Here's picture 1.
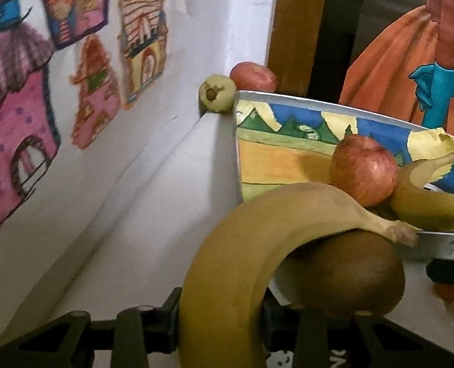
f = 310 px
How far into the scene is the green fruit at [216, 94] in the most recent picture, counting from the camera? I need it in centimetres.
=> 37.9
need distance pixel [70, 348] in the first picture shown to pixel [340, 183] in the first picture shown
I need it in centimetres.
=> 23.1
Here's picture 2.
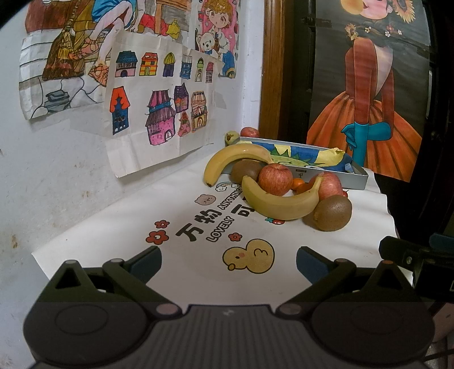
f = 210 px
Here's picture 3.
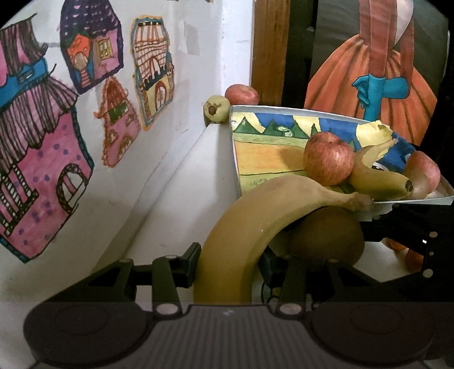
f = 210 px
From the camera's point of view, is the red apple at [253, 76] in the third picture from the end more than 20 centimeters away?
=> yes
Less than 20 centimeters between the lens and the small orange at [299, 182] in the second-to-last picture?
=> no
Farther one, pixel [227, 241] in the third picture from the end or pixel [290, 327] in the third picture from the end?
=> pixel [227, 241] in the third picture from the end
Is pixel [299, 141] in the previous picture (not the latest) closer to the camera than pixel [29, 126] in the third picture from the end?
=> no
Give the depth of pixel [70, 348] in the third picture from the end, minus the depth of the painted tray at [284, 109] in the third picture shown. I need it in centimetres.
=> -29.4
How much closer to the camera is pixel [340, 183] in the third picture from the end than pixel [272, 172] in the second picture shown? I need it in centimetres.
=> 12.1
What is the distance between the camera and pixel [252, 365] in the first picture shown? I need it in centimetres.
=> 10.2
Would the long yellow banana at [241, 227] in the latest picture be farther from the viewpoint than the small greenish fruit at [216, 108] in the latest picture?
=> no
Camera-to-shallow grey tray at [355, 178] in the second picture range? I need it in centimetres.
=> 40.8
